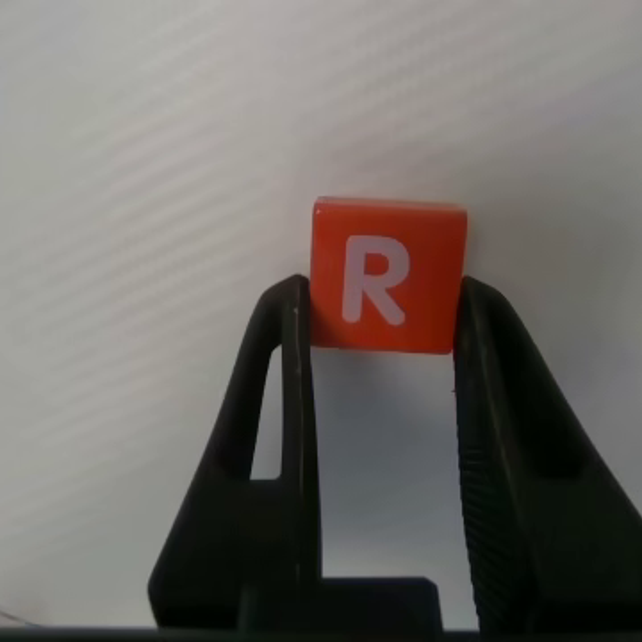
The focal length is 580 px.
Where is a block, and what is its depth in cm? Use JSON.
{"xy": [387, 243], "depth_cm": 11.0}
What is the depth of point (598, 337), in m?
0.137
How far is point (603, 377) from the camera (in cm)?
14.0
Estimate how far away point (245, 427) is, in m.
0.090
